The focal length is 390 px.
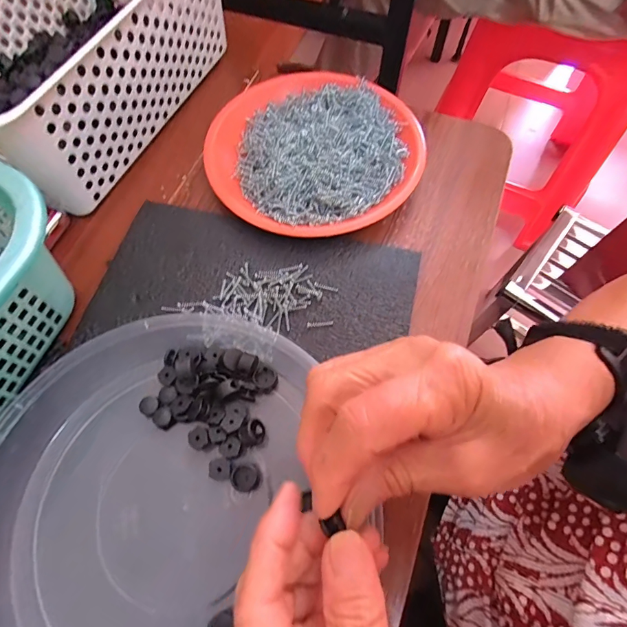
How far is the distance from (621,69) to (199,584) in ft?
2.77

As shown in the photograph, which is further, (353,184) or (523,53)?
(523,53)

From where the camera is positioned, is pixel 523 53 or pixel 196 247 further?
pixel 523 53

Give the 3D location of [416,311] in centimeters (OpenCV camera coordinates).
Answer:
(8.4, -0.2, 31.4)

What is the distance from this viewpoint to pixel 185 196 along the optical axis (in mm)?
362

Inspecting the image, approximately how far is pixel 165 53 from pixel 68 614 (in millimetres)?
426

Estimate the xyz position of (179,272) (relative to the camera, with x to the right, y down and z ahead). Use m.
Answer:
(-0.111, -0.034, 0.322)

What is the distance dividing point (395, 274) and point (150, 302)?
7.78 inches

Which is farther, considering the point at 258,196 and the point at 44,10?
the point at 44,10

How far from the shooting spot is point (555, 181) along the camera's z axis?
2.580 ft

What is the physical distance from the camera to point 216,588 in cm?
23.3

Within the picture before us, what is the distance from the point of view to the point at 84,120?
30.2 centimetres

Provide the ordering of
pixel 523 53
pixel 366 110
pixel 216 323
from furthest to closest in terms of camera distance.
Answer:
pixel 523 53 → pixel 366 110 → pixel 216 323

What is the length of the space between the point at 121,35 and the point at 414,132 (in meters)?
0.25

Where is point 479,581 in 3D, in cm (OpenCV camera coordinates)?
(11.8, 19.1, 27.6)

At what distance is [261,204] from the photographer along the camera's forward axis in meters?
0.33

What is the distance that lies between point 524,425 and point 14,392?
318mm

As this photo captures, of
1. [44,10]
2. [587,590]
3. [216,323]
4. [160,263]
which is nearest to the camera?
[587,590]

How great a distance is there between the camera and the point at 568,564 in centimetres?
23.8

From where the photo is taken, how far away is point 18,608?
21.6cm

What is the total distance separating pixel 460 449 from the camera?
0.15 metres

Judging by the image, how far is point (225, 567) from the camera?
0.24 m

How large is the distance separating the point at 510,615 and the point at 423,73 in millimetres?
1374
